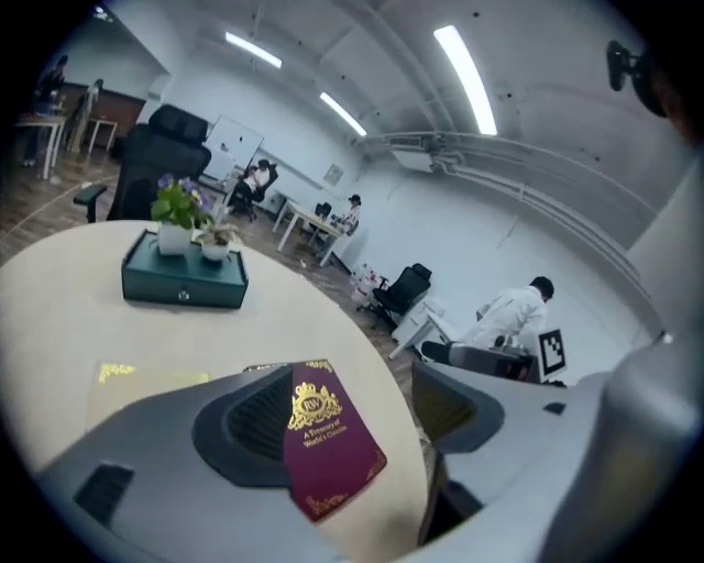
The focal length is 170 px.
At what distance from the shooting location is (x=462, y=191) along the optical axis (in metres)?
2.482

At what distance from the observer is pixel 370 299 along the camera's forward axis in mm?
2771

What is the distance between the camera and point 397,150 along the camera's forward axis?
277.3 centimetres

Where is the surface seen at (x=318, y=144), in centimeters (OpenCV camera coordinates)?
(-94.9, -368.7, 360.0)

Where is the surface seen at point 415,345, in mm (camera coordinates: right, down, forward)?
(956, 992, 2408)

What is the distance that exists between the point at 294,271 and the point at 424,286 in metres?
1.994

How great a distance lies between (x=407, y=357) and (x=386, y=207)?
10.411ft

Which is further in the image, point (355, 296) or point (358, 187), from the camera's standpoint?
point (358, 187)

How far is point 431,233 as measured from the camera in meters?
2.755

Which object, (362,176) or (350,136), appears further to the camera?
(362,176)

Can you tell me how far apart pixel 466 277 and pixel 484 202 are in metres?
1.355

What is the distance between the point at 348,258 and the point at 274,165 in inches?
105.27

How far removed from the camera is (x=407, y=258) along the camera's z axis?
2978mm

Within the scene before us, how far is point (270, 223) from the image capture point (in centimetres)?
355.6

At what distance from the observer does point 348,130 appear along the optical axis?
3518mm

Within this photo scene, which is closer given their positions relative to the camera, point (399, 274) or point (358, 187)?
point (399, 274)

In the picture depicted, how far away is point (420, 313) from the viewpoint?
2.221 metres
